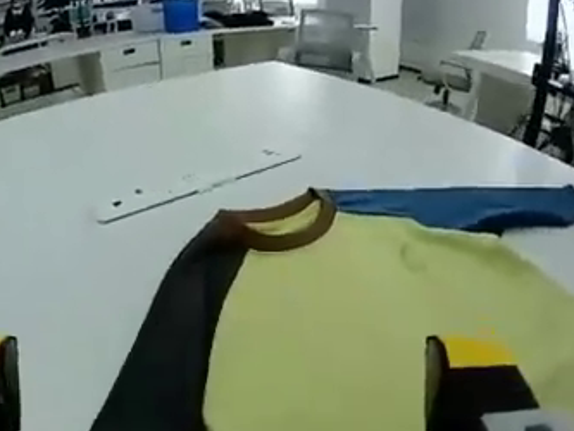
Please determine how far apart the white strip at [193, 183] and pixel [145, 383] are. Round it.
approx. 1 ft
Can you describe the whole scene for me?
A multicolored shirt is spread out on a large white table, with a long, thin white strip lying behind it. Parts of a black and yellow gripper show at the lower edge. In the background there are office chairs, white drawers and counters holding assorted items, including a blue container.
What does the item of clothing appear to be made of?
It appears to be made of soft knit fabric.
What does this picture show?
A yellow shirt with one dark sleeve, one blue sleeve and a brown collar is lying on a white table, with gripper parts visible at the bottom.
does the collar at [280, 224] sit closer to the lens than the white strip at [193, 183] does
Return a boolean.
true
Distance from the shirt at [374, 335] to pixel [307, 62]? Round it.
approx. 9 ft
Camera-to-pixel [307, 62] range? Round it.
approx. 9 ft
